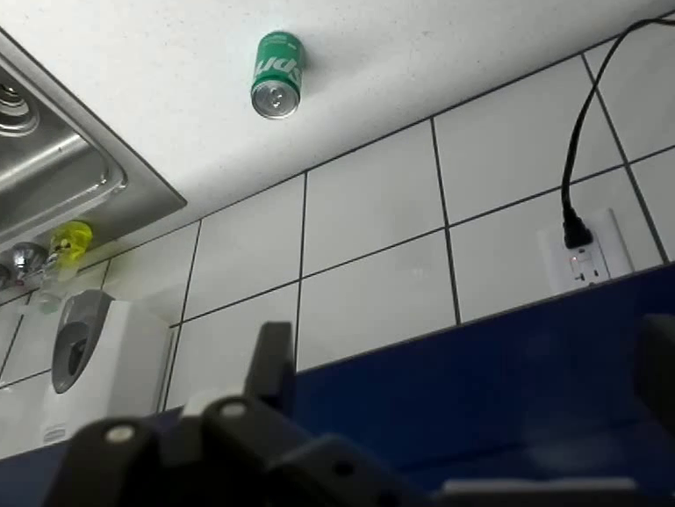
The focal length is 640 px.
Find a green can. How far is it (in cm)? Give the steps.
Pixel: (278, 72)
Opposite edges: (253, 72), (301, 77)
Size in pixels = sqrt((301 - 253)^2 + (77 - 72)^2) = 48 px
Physical size ≈ 5.3 cm
Distance = focal length * physical size / size in pixels = 640 * 5.3 / 48 = 70.7 cm
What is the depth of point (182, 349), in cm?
85.0
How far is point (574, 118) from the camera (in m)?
0.724
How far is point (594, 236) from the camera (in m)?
0.624
